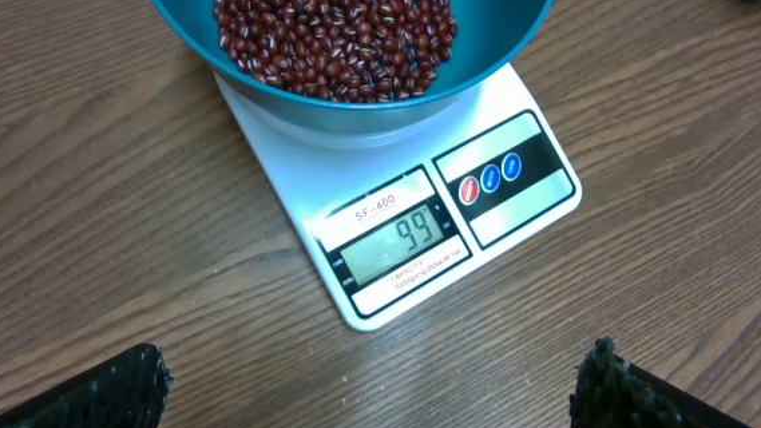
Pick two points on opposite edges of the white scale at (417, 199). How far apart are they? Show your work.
Real size ≈ 15.0 cm
Opposite edges: (287, 209), (521, 80)
Size in the image = √((521 − 287)² + (209 − 80)²) = 267 px
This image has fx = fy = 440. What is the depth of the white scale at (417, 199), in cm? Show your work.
Depth = focal length × real size / size in the image = 440 × 15.0 / 267 = 24.7 cm
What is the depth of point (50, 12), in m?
0.251
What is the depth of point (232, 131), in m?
0.246
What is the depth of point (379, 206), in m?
0.224
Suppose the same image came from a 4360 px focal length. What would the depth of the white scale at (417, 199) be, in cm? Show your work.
Depth = focal length × real size / size in the image = 4360 × 15.0 / 267 = 244.9 cm
